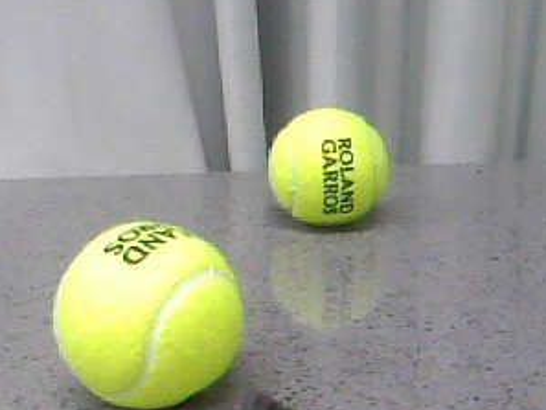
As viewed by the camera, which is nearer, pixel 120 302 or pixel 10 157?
pixel 120 302

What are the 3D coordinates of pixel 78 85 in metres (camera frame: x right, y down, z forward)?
(-0.139, -0.085, 0.642)

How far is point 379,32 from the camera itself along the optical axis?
25.67 inches

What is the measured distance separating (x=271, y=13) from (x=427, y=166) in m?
0.156

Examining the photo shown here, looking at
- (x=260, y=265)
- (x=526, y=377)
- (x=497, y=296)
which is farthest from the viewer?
(x=260, y=265)

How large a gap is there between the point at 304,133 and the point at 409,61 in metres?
0.180

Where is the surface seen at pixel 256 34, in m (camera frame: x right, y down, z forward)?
(-0.012, -0.119, 0.638)

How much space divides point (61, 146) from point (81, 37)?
0.080m

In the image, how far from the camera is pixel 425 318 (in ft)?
1.323

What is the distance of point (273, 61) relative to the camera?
0.655 metres

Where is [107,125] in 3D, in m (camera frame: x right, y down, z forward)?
(-0.120, -0.057, 0.651)

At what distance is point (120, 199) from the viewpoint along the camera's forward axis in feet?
1.989

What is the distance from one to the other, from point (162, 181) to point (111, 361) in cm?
35.6

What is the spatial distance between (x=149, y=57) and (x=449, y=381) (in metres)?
0.369

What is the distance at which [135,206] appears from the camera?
0.590 metres

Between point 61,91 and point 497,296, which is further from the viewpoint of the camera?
point 61,91

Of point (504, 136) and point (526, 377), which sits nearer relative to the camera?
point (526, 377)

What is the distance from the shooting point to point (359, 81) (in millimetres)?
650

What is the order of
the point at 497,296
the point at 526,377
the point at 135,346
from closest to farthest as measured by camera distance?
the point at 135,346 < the point at 526,377 < the point at 497,296

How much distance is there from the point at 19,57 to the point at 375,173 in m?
0.283

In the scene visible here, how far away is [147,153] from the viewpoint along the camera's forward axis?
65.7 cm

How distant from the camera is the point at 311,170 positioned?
49.7cm

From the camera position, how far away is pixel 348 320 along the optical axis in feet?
1.325
